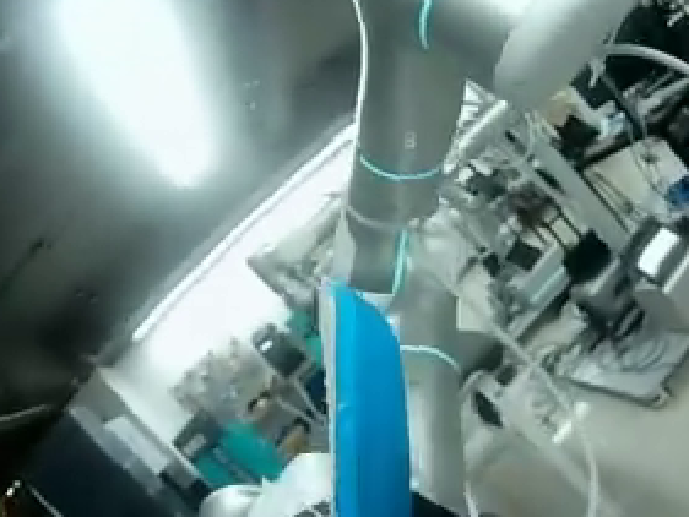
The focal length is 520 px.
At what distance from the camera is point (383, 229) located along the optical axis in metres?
0.547

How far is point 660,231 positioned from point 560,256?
1455 mm

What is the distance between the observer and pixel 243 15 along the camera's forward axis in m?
3.102

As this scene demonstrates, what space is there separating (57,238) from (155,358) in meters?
1.643

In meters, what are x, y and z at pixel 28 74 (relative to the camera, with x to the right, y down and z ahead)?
(-1.686, -1.019, 2.258)

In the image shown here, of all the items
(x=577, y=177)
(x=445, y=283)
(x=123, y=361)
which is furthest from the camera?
(x=123, y=361)

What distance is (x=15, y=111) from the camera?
238.1cm

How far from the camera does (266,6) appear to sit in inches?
123.80

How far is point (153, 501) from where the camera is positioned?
174.8cm

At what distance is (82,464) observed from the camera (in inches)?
68.87

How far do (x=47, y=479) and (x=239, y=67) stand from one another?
295.0 centimetres

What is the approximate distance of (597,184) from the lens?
78.26 inches

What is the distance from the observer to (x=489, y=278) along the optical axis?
375.2 cm

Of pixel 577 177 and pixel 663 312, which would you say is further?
pixel 577 177

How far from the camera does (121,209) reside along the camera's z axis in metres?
4.055

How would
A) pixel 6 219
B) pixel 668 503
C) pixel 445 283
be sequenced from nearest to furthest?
pixel 445 283
pixel 668 503
pixel 6 219

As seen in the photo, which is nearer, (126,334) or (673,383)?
(673,383)

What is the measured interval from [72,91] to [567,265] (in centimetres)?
286.4

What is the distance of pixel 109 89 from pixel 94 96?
0.101 meters

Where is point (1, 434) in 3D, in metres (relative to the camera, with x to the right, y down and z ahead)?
(-3.587, 1.681, 4.241)

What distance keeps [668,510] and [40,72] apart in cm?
330.2

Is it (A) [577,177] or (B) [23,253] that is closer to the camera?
(A) [577,177]

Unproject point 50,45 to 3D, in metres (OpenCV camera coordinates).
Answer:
(-1.541, -1.149, 2.223)
